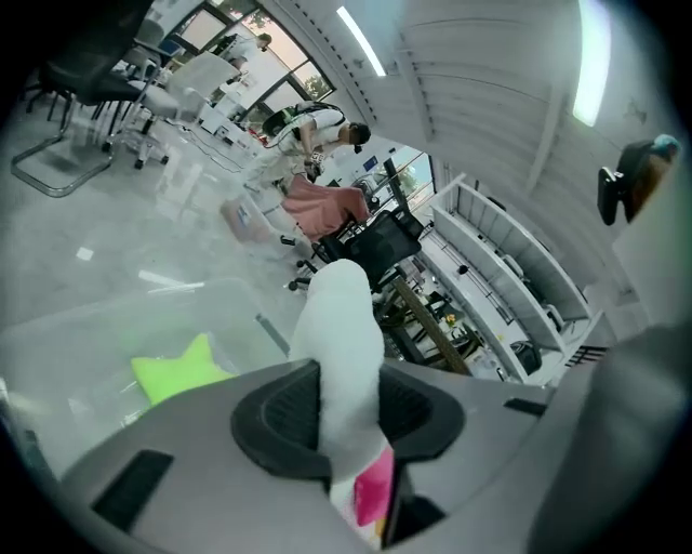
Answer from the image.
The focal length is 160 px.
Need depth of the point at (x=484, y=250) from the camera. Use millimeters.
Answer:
around 1188 mm
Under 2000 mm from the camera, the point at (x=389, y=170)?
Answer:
no
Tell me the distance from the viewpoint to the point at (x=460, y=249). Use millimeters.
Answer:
around 1709 mm
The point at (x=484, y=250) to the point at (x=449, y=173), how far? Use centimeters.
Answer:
around 598.7 cm
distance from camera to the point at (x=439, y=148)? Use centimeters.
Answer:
around 221.2 cm
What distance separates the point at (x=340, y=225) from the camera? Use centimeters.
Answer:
around 131.6 cm
